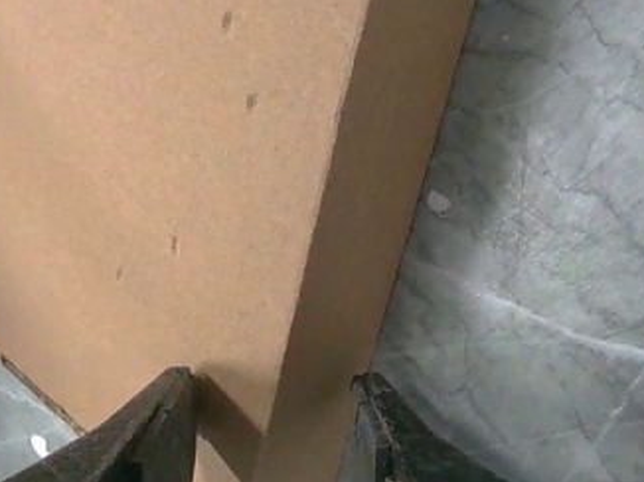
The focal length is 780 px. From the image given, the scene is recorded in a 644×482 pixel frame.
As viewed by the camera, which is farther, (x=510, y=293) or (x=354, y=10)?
(x=510, y=293)

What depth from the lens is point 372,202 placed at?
0.436 ft

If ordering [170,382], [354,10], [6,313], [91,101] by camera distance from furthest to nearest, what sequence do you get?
[6,313] → [91,101] → [170,382] → [354,10]

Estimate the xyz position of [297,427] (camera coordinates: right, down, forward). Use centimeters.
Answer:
(-0.5, 3.5, 14.3)

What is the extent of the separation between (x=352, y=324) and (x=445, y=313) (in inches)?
0.69

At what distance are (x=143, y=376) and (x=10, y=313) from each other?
0.054m

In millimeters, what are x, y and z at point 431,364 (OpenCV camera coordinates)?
(21, 24, 149)

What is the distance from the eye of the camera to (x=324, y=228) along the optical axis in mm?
125

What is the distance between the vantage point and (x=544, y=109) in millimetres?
128

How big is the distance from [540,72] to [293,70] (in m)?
0.040

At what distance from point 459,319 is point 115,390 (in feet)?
0.246

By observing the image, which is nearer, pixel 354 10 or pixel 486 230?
pixel 354 10

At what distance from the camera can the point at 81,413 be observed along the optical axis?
175 millimetres

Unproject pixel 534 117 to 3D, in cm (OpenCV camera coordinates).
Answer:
(3.5, -2.0, 13.0)

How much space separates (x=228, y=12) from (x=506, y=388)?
80 millimetres

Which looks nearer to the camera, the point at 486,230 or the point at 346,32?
the point at 346,32

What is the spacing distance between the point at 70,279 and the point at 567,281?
104 millimetres

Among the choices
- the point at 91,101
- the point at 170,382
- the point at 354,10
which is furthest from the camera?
the point at 91,101

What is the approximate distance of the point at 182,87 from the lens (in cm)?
13.7

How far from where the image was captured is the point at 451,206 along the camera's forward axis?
0.466ft

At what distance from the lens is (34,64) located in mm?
167

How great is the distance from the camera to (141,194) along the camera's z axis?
14.9 centimetres

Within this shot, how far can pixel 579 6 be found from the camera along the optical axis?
12.3 cm
